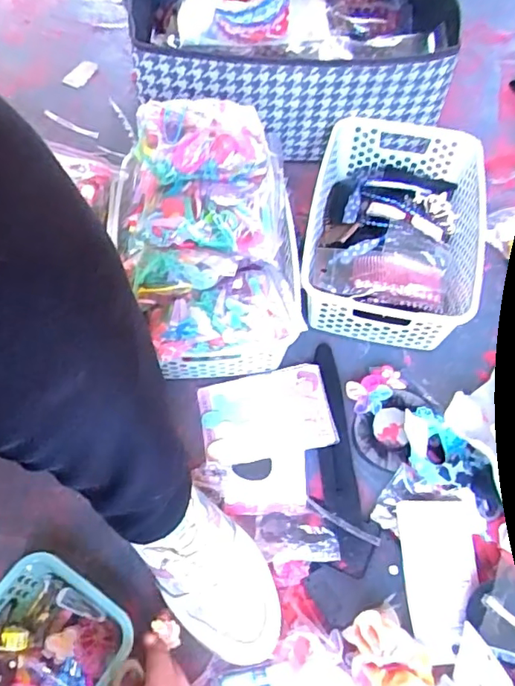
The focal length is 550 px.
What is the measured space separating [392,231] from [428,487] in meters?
0.31

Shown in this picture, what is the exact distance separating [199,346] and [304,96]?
0.35 meters

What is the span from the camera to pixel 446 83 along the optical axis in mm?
671

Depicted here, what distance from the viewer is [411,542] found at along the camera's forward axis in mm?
526

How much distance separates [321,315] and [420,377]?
14.2cm

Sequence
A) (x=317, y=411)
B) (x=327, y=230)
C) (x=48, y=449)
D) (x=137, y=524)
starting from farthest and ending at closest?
(x=327, y=230)
(x=317, y=411)
(x=137, y=524)
(x=48, y=449)

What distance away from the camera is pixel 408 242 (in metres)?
0.68

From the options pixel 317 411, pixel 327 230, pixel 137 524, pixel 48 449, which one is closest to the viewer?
pixel 48 449

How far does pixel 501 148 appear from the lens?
810 mm

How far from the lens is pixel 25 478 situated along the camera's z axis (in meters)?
0.58

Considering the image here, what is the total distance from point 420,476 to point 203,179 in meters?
0.37

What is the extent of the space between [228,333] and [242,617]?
0.25 metres

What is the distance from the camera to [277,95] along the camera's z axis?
66.2 centimetres

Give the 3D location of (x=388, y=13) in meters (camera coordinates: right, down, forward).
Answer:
(0.182, -0.459, 0.760)

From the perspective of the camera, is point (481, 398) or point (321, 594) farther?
point (481, 398)

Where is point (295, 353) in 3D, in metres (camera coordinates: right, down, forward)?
(0.045, 0.013, 0.655)

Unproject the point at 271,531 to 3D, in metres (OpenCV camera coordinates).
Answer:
(0.013, 0.184, 0.533)

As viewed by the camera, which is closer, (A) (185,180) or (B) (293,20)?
(A) (185,180)

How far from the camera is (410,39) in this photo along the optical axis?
28.89 inches

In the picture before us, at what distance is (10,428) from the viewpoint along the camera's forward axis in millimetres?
241

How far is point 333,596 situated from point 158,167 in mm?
442

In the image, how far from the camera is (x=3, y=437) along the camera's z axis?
24.8 centimetres
